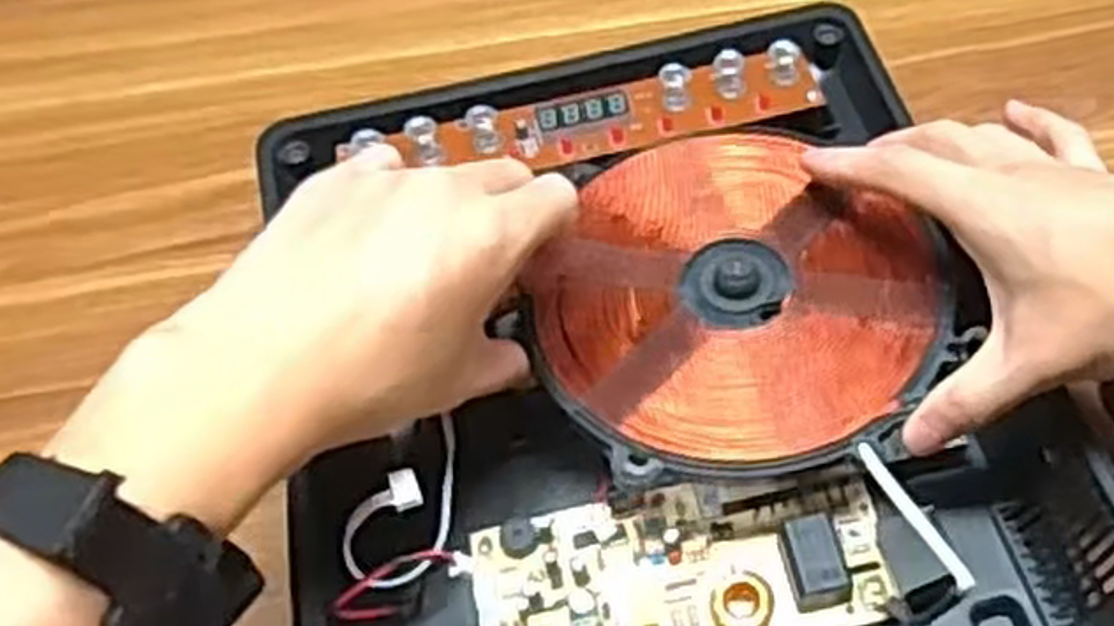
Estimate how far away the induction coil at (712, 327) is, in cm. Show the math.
Opposite edges: (518, 302), (960, 302)
Actual size ~ 16.4 cm
Size in the image = 960 - 518 = 442 px
Focal length ~ 1270 px
Depth = focal length * actual size / size in the image = 1270 * 16.4 / 442 = 47.1 cm
